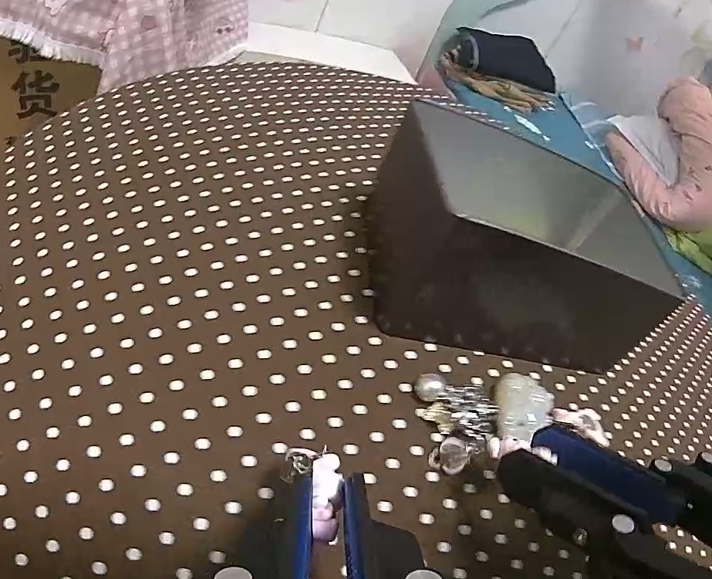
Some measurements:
Prompt: What's the additional depth of the spot at (484, 357) compared with the spot at (445, 170)? Roughly is fine.
Response: 0.04 metres.

Prompt: What's the additional depth of the spot at (675, 63) compared with the spot at (509, 121)? Roughly is fine.
Response: 0.24 metres.

Prompt: What's the additional depth of the spot at (631, 31) compared with the spot at (341, 387)? Roughly is fine.
Response: 1.26 metres.

Prompt: Give the 3D distance separating the spot at (539, 437) and the spot at (631, 31). Roughly is fine.
Response: 1.97 metres.

Prompt: What is the depth value of the spot at (539, 437)? Roughly is fine.
Response: 0.16 metres.

Prompt: Any idea how far the spot at (341, 387) is from the spot at (445, 170)? Roughly is fine.
Response: 0.09 metres.

